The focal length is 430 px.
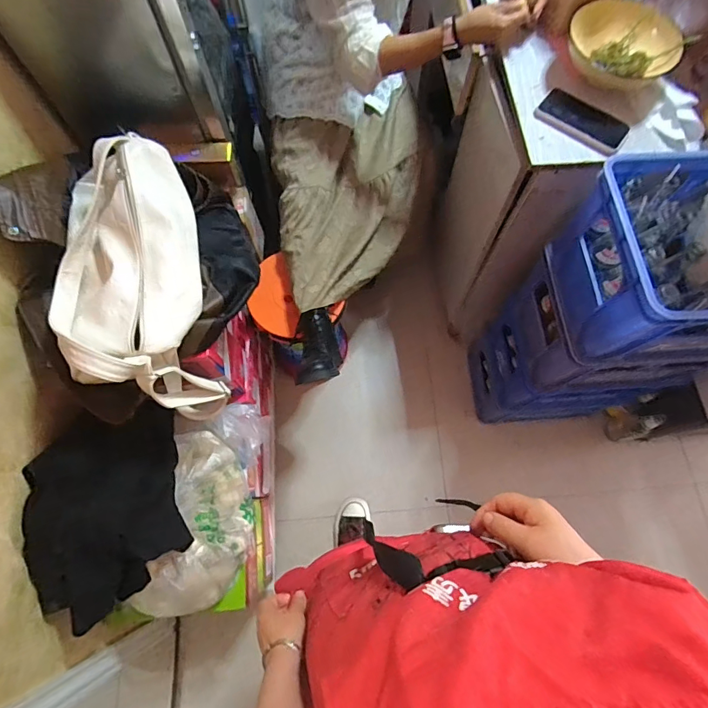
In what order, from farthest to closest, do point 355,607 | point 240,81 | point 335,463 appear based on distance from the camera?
point 335,463, point 240,81, point 355,607

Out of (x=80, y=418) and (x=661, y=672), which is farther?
(x=80, y=418)

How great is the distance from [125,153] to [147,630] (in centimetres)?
117.7

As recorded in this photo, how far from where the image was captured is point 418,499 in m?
1.30

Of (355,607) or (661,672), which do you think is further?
(355,607)

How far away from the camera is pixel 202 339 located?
75.1 centimetres

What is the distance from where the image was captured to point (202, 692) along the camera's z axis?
1.15 metres

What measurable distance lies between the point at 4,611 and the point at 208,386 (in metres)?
0.42

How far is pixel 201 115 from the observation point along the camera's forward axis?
80.9cm

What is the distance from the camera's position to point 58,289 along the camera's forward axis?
26.26 inches

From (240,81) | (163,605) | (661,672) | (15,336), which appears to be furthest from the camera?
(240,81)

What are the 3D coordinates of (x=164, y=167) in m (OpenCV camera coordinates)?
(-0.305, -0.304, 0.692)

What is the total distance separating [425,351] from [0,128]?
116.5 centimetres

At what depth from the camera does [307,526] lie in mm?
1315

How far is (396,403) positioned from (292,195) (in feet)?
2.39

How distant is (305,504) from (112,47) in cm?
121.6

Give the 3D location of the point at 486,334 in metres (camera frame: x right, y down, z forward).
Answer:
(0.376, -0.058, 1.188)

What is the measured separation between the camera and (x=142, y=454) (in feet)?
2.45

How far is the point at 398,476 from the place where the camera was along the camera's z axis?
4.377ft

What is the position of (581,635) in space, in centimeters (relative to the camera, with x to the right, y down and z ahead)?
(13.8, 17.0, 26.0)

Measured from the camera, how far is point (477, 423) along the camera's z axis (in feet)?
4.53

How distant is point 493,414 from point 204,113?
1.05 metres

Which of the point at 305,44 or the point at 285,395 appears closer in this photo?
the point at 305,44
